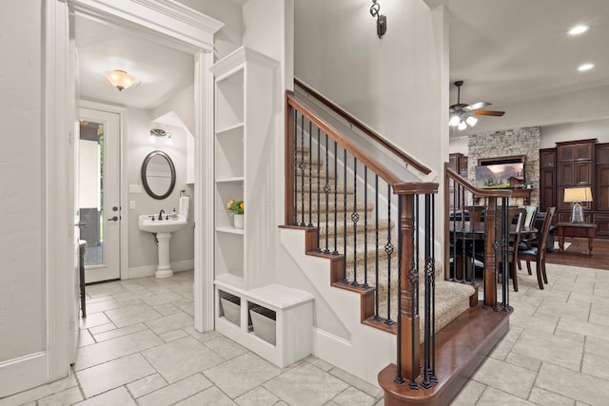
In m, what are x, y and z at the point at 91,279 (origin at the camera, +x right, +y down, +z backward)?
(-2.91, 1.04, -4.39)

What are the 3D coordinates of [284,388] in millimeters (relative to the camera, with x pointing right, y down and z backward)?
(-121, 1099, -1902)

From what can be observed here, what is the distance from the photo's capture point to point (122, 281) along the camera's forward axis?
14.8 ft

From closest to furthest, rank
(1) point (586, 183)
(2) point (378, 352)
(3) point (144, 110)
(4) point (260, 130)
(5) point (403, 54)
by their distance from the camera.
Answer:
(2) point (378, 352)
(4) point (260, 130)
(5) point (403, 54)
(3) point (144, 110)
(1) point (586, 183)

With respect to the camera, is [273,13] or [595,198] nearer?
[273,13]

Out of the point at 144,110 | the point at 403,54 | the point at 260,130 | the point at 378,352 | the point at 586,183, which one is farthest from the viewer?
the point at 586,183

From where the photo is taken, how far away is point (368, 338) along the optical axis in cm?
197

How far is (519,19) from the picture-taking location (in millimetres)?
3840

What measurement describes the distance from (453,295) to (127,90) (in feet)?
14.8

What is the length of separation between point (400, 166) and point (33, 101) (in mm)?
3153

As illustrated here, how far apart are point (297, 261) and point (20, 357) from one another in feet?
5.90

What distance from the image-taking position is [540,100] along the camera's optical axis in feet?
22.9

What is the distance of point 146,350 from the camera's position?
2.42 m

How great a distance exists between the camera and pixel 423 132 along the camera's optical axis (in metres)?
3.35

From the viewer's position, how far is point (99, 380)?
6.61ft

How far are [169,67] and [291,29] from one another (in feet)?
5.69

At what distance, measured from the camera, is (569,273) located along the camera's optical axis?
4789 millimetres

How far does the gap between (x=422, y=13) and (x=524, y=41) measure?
208 centimetres

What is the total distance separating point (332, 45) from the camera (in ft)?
14.5

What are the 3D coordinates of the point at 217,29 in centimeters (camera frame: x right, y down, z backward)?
(-75, -150, -276)

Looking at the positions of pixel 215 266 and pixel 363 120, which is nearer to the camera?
pixel 215 266

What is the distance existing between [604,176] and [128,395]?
11.4 meters

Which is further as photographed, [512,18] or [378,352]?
[512,18]
